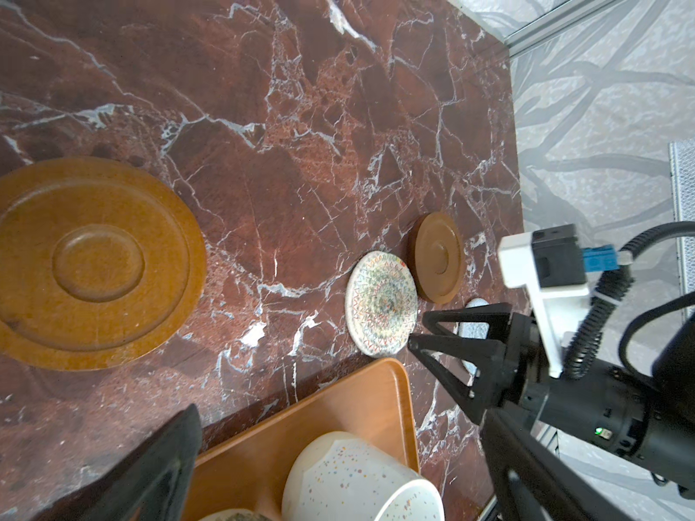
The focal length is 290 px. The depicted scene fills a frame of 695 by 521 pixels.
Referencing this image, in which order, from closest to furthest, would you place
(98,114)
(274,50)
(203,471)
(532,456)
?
(532,456) → (98,114) → (203,471) → (274,50)

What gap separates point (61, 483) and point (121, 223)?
135 mm

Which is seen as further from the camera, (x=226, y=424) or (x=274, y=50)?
(x=274, y=50)

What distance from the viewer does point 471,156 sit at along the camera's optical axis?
458mm

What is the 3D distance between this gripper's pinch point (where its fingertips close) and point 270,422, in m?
0.147

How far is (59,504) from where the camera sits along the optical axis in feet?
0.503

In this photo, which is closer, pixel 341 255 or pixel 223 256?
pixel 223 256

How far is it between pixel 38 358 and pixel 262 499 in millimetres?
174

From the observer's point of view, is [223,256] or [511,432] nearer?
[511,432]

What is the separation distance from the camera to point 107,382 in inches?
6.61

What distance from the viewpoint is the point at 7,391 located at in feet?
0.468

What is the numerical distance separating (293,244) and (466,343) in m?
0.158

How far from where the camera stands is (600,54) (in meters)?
0.527

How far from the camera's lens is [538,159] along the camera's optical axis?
61.8 centimetres

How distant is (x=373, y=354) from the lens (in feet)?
0.973

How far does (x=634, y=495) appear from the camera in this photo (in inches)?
22.33

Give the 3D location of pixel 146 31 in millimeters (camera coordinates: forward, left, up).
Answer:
(186, 131, 139)

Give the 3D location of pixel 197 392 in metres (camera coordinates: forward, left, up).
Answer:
(0.199, 0.103, -0.085)

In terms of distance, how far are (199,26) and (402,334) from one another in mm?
312

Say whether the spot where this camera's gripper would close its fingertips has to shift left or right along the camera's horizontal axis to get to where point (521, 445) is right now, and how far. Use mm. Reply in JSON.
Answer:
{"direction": "right", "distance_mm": 48}

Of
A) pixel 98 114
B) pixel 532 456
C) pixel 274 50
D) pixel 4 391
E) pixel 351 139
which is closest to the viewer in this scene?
pixel 532 456

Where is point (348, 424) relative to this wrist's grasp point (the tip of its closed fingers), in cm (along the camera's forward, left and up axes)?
(18.4, -0.3, -9.5)

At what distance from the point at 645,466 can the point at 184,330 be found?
312 millimetres

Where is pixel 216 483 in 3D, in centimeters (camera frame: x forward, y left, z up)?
(20.1, 9.2, -14.5)

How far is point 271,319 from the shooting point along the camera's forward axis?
234 millimetres

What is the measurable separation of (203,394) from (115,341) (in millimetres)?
65

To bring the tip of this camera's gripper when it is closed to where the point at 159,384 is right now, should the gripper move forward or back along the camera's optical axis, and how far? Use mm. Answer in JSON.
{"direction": "forward", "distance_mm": 91}
